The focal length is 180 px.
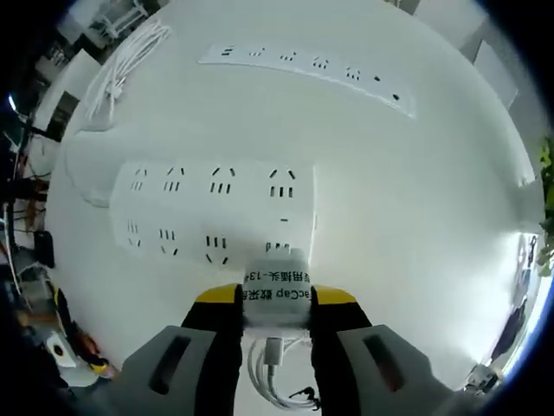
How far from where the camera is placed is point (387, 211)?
0.188 m

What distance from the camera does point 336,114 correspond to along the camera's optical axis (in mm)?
198

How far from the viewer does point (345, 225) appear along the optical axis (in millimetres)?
188

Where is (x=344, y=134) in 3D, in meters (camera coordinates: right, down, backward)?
(0.081, -0.086, -0.195)

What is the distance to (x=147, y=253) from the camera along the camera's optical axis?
0.180 m

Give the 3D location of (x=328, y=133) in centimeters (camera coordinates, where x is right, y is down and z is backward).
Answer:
(6.0, -8.6, -19.6)

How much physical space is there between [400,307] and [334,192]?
18.4 centimetres

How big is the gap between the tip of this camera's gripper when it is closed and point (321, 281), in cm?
7.3

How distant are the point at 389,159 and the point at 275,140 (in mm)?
144

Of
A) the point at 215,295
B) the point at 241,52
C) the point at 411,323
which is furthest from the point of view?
the point at 241,52

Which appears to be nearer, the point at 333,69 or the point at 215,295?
the point at 215,295

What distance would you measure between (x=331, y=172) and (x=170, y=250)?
0.204m

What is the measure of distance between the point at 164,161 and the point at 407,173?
31.2 centimetres

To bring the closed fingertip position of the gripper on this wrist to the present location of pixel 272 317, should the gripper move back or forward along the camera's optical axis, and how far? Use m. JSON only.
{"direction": "back", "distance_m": 0.050}

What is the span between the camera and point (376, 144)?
0.194 meters

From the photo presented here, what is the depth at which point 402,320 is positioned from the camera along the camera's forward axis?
175 mm

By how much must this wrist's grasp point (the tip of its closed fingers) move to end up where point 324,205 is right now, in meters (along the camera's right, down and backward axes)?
(0.039, -0.056, -0.063)

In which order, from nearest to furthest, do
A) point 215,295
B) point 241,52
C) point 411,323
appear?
point 215,295 < point 411,323 < point 241,52

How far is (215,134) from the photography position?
0.200 m

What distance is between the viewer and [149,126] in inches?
8.09

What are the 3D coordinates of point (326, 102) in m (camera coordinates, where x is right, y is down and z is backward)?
(0.063, -0.132, -0.199)

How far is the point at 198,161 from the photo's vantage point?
0.635 feet

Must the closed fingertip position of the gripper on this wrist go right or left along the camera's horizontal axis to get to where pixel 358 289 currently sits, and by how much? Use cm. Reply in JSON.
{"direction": "right", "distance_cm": 8.4}

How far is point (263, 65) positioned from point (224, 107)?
91 millimetres

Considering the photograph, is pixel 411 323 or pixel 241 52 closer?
pixel 411 323
